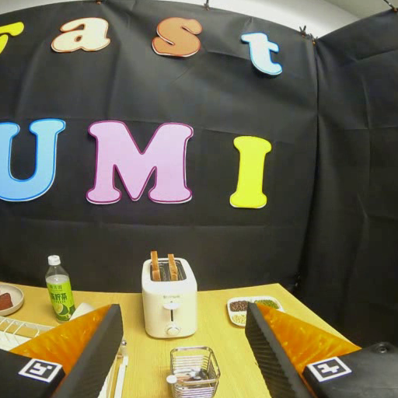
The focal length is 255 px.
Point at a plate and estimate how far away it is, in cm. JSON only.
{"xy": [11, 309], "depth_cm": 49.7}
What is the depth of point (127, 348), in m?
0.473
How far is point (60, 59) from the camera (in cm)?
65.8
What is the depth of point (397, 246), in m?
0.687
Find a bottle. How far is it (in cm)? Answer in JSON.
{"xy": [60, 287], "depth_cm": 50.5}
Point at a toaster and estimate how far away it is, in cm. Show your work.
Position in the image: (169, 297)
Edges: (141, 295), (197, 295)
Span in the image = 197 - 141 = 56 px
Physical span ≈ 11.5 cm
Depth = focal length * physical span / span in the image = 255 * 11.5 / 56 = 52.4 cm
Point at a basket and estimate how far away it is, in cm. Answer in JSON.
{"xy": [194, 374], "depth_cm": 36.0}
